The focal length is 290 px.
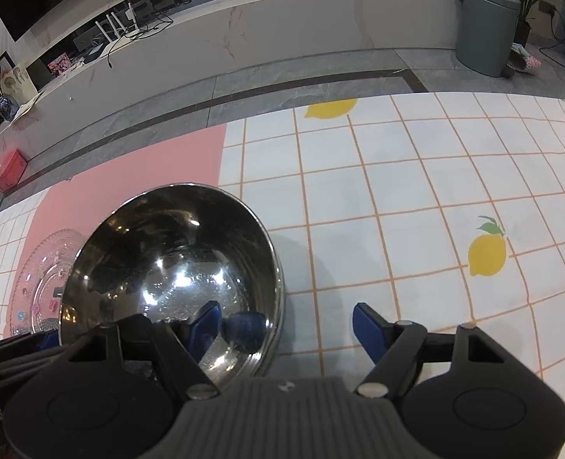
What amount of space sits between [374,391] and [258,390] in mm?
26

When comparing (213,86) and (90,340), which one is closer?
(90,340)

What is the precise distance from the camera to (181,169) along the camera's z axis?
265mm

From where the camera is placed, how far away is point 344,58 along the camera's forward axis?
1.044m

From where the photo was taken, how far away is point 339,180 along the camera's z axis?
22.1 centimetres

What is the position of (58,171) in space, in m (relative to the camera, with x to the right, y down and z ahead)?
(-1.099, -0.292, 1.097)

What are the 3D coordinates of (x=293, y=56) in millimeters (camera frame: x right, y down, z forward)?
(45, -739, 1090)

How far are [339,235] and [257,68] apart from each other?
1.152 metres

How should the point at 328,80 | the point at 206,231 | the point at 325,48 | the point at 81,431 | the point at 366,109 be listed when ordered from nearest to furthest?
the point at 81,431 < the point at 206,231 < the point at 366,109 < the point at 328,80 < the point at 325,48

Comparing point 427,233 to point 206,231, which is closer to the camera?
point 206,231

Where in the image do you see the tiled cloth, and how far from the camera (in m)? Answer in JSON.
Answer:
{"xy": [409, 194], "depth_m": 0.203}

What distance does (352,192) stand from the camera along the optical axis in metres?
0.214

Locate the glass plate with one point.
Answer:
(39, 279)

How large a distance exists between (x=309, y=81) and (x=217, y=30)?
0.439 meters

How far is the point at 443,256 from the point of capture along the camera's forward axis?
17.4 cm

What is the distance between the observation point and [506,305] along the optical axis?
0.147 m

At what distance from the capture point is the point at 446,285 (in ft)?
0.540

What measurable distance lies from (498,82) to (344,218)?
4.082ft

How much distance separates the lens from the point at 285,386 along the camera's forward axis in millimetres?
57
